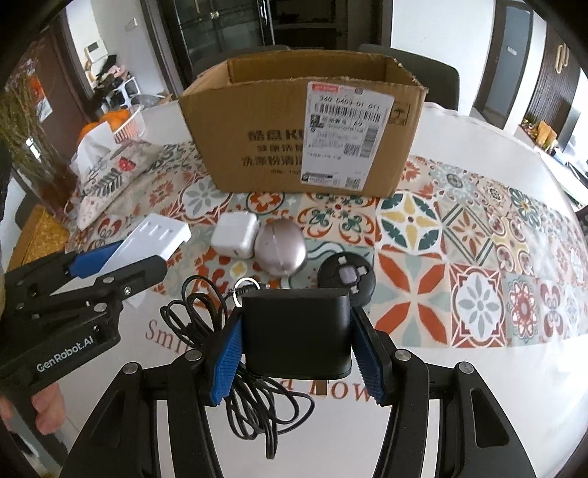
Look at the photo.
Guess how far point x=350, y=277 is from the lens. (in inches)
Somewhere near 7.6 inches.
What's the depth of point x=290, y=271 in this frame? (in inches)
Somewhere near 8.1 inches.
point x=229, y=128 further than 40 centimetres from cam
No.
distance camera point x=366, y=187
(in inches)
The camera is 9.9 inches from point x=366, y=187.
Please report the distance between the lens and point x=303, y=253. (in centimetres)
Depth: 21.1 centimetres.
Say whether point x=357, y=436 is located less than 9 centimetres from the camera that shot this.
No.
